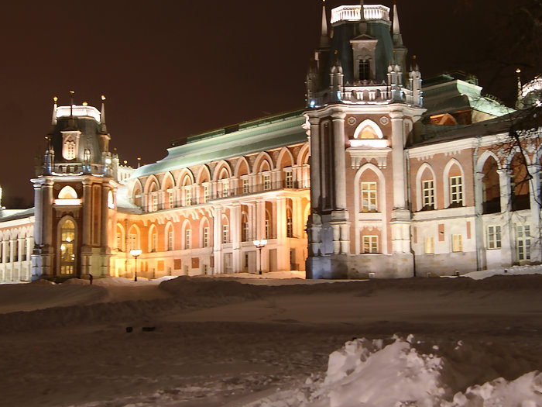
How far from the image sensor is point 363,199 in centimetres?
5171

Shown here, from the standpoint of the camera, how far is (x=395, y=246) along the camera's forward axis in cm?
5062

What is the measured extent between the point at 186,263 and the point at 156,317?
49107mm

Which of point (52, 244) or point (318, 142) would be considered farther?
point (52, 244)

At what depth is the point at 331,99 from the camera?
5172cm

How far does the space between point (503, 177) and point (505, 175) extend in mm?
190

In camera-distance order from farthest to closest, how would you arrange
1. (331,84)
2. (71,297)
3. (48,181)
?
(48,181)
(331,84)
(71,297)

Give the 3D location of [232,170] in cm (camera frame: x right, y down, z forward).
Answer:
(-392, -333, 7316)

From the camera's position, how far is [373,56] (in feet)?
174

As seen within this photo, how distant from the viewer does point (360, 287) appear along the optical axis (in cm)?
3672

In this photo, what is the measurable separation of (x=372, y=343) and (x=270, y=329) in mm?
11297

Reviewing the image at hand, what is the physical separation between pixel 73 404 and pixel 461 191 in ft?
139

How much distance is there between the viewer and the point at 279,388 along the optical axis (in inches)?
434

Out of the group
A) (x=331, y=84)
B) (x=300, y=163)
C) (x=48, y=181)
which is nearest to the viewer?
(x=331, y=84)

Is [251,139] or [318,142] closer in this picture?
[318,142]

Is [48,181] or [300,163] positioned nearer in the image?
[300,163]

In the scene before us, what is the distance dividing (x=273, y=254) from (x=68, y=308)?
36.9 metres

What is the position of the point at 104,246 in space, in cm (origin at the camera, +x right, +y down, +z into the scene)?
(-1793, 466, 7699)

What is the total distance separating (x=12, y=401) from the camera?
11.3 m

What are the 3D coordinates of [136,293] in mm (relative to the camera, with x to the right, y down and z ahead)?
(-8210, 5486, 43804)

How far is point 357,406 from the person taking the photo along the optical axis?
835 centimetres

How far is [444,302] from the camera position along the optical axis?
1185 inches

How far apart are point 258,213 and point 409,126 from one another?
18.8m
